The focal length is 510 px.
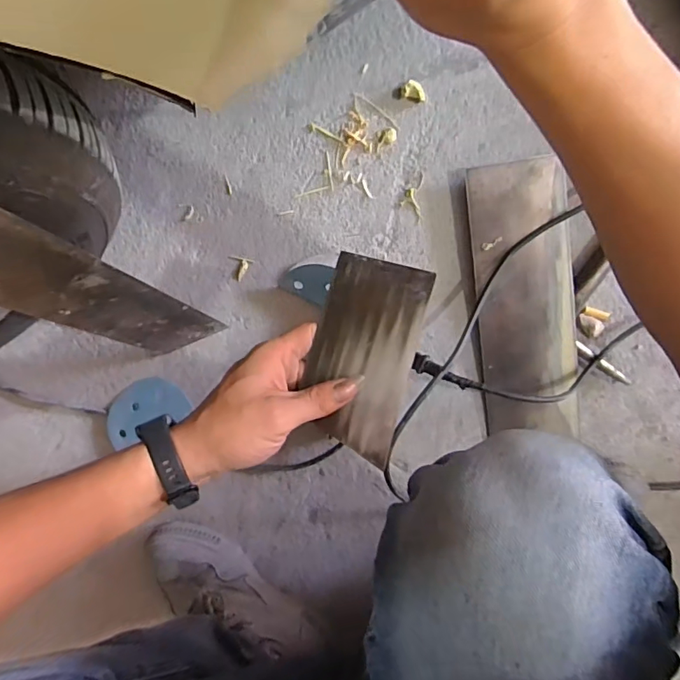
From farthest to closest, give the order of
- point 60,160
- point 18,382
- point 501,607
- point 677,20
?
point 18,382 > point 677,20 > point 60,160 > point 501,607

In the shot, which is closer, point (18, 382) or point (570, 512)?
point (570, 512)

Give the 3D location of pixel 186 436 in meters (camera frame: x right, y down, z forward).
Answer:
(-0.097, 0.061, 0.321)

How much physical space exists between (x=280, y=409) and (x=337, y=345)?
0.070 metres

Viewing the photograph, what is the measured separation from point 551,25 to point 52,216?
12.15 inches

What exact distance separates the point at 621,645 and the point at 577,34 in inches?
10.69

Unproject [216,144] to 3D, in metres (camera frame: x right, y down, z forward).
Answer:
(-0.138, -0.219, 0.564)

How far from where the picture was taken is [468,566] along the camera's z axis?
0.237 meters

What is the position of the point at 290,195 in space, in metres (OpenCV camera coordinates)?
(-0.056, -0.163, 0.568)

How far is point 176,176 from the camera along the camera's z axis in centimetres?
57.0

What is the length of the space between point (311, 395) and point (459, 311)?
285 mm

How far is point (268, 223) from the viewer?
574 mm

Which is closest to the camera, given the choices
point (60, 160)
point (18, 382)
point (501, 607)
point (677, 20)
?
point (501, 607)

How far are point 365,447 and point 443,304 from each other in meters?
0.266

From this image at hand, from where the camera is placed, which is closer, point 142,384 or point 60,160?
point 60,160

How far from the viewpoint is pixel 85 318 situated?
1.436 ft

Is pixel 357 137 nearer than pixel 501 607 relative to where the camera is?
No

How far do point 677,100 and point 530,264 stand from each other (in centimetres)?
31.7

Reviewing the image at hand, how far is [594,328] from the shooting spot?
21.90 inches

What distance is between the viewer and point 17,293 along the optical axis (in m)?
0.364

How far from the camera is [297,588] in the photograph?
0.616m

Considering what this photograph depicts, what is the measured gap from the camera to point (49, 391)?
608 mm

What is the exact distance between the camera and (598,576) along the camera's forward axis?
22.8 cm
